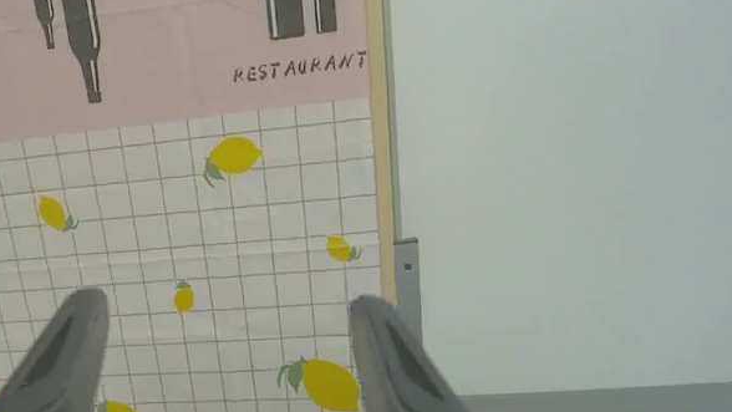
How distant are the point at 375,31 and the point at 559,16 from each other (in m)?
0.32

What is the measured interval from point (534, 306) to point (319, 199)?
0.43 meters

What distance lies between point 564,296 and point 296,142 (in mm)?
513

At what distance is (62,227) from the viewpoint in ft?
2.63

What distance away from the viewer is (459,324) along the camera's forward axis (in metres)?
1.05

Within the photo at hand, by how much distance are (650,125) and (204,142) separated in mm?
638

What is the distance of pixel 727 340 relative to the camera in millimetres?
1077

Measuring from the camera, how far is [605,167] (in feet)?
3.32

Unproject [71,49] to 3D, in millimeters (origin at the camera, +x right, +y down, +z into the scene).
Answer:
(-380, -210, 756)

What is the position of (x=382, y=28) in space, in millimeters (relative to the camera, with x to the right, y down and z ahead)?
(17, -212, 781)

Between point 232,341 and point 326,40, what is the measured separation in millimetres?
422

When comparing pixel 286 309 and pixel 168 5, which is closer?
pixel 168 5

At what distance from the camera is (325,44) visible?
2.549 ft

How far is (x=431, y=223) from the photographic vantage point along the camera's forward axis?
39.81 inches

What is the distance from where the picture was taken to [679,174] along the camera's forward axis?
3.348ft

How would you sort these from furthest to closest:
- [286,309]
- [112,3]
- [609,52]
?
[609,52] → [286,309] → [112,3]

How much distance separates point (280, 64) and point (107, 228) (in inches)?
12.78

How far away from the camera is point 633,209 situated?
1.03 m

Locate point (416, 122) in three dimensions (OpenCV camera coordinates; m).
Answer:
(0.071, -0.123, 0.979)

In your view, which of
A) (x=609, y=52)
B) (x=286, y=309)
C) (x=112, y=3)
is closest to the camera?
(x=112, y=3)

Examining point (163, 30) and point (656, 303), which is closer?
point (163, 30)

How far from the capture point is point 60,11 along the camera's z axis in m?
0.75

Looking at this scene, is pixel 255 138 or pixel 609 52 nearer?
pixel 255 138
